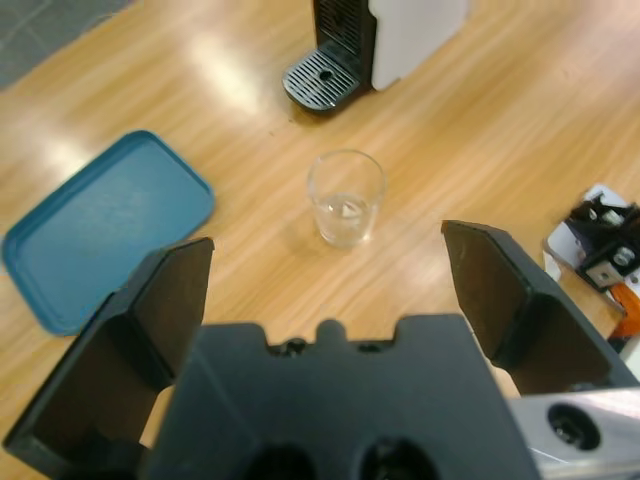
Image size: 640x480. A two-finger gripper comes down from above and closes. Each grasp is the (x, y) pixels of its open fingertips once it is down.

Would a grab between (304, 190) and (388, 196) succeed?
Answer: Yes

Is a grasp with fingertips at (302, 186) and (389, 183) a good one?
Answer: Yes

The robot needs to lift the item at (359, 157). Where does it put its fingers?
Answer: [[302, 193], [390, 196]]

